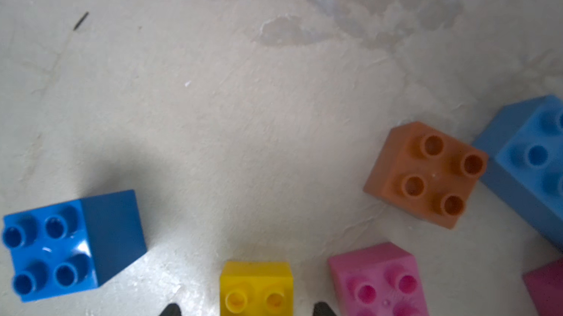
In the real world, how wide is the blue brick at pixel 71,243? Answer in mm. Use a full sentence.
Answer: The breadth of the blue brick at pixel 71,243 is about 32 mm.
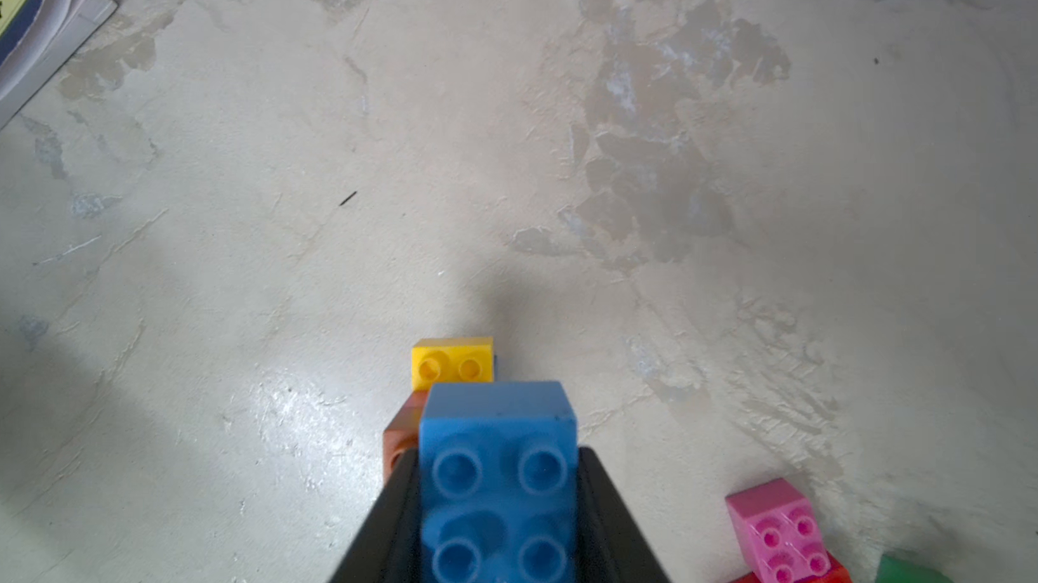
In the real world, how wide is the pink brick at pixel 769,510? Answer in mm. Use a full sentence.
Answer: The breadth of the pink brick at pixel 769,510 is about 36 mm.
